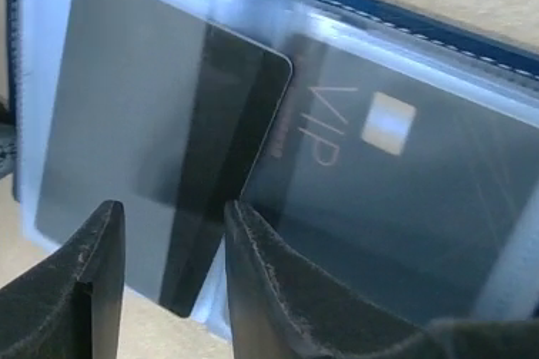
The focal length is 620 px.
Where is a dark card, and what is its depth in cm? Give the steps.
Position in the image: (397, 174)
Endpoints: (268, 141), (509, 237)
Size in pixels = sqrt((509 - 268)^2 + (237 - 141)^2) = 259 px
Actual size ≈ 5.1 cm
Depth = focal length * actual size / size in pixels = 620 * 5.1 / 259 = 12.2 cm
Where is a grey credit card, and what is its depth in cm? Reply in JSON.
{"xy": [170, 87], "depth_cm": 14.6}
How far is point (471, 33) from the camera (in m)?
0.112
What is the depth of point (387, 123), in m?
0.121
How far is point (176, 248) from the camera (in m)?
0.164
